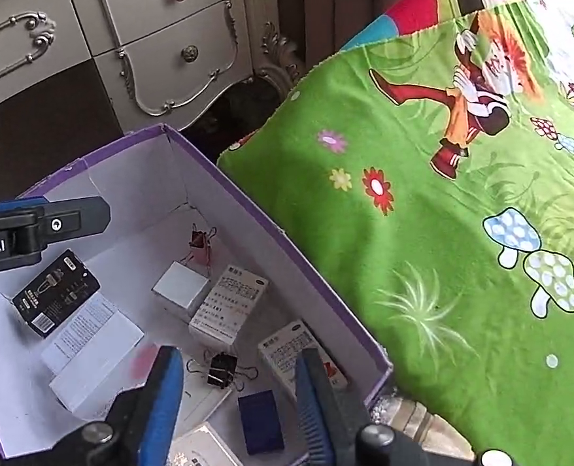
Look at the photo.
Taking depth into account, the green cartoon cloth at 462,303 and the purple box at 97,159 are 13 in apart.
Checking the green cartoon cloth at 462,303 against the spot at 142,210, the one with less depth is the green cartoon cloth at 462,303.
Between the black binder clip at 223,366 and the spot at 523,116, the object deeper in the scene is the spot at 523,116.
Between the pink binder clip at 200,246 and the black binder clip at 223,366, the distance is 5 in.
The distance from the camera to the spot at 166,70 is 23 in.
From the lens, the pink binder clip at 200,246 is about 15 in away.
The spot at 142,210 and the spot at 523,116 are 17 in apart.
